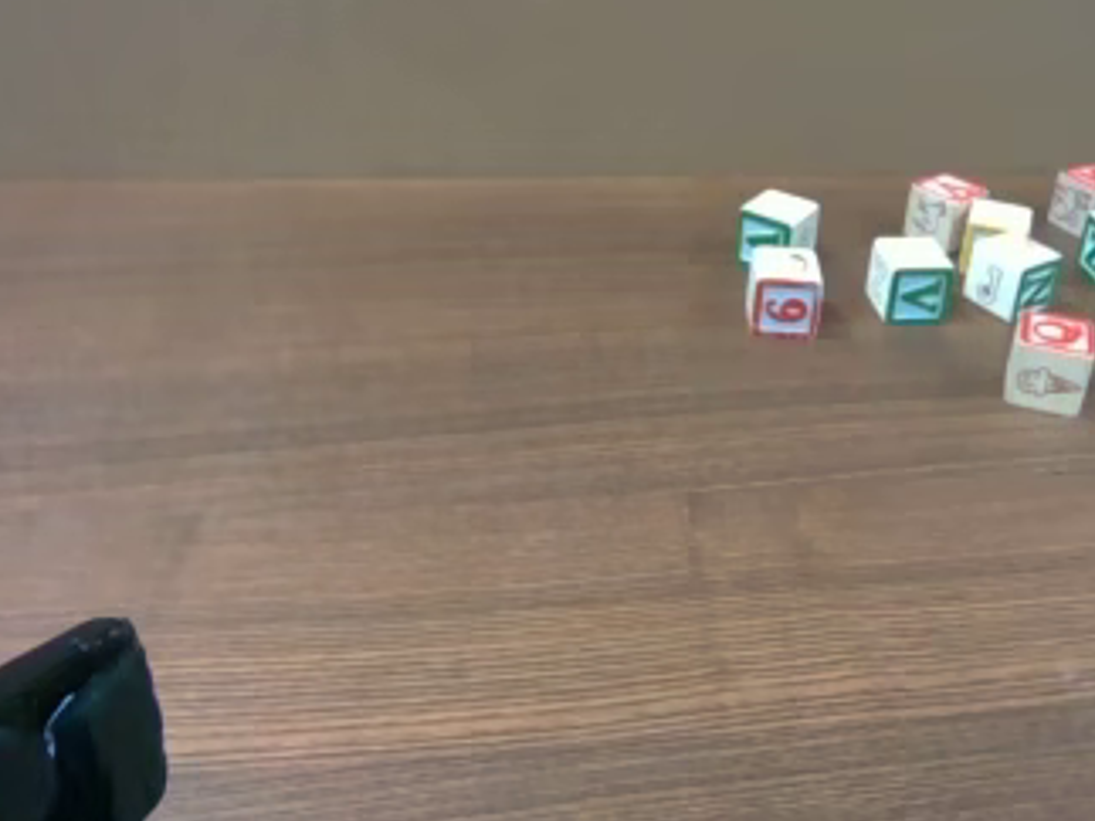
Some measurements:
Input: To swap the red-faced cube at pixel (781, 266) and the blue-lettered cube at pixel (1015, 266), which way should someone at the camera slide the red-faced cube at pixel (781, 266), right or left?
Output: right
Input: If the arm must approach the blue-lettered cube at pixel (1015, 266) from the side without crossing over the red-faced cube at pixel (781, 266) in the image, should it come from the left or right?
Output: right
